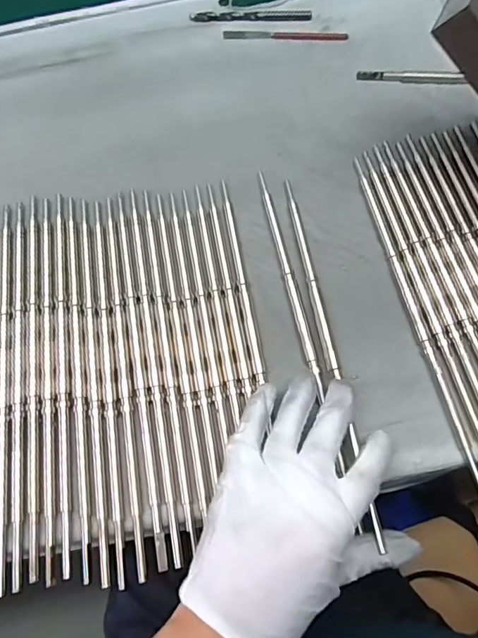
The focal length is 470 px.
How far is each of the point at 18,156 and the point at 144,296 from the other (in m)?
0.159

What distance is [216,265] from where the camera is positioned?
13.64 inches

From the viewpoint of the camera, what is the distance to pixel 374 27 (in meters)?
0.415

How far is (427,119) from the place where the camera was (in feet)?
1.272

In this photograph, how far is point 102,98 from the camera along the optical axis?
1.280 feet

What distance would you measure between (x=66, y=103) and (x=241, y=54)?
0.153 m

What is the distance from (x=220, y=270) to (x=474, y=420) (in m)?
0.202

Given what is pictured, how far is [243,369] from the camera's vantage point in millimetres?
325

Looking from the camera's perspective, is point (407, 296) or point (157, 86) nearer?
point (407, 296)

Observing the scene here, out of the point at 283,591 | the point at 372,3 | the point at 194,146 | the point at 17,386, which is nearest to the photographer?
the point at 283,591

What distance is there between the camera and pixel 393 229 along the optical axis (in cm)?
35.7

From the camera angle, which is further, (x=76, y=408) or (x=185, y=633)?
(x=76, y=408)

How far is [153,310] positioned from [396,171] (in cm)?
21.8

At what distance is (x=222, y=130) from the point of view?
0.384 meters

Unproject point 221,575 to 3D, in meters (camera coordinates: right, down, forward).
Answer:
(-0.009, 0.133, 0.245)

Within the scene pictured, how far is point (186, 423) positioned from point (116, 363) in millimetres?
63

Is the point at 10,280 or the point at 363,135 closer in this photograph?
the point at 10,280

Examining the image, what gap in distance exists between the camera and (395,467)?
1.026ft

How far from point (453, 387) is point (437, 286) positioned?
0.241 feet

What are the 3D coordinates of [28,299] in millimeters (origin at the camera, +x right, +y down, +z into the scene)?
(-150, -14, 339)

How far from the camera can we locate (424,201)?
36.5 centimetres

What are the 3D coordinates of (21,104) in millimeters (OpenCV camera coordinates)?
(-177, -174, 387)

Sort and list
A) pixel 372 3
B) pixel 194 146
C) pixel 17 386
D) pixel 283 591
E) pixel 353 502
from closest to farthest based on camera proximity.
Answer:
pixel 283 591, pixel 353 502, pixel 17 386, pixel 194 146, pixel 372 3
